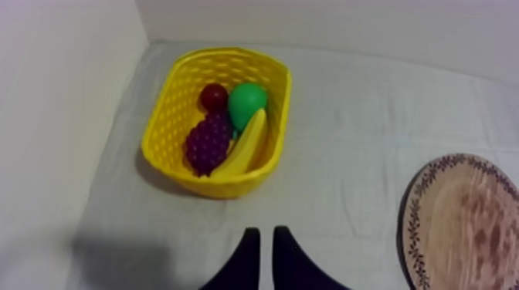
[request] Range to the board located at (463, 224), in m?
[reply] The board located at (463, 224) sits about 0.412m away.
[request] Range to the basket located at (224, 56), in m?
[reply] The basket located at (224, 56) sits about 0.466m away.
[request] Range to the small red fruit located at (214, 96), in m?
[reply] The small red fruit located at (214, 96) sits about 0.484m away.
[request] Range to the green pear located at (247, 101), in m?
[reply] The green pear located at (247, 101) sits about 0.460m away.
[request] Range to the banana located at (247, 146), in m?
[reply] The banana located at (247, 146) sits about 0.442m away.
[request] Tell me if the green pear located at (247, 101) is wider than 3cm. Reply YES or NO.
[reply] YES.
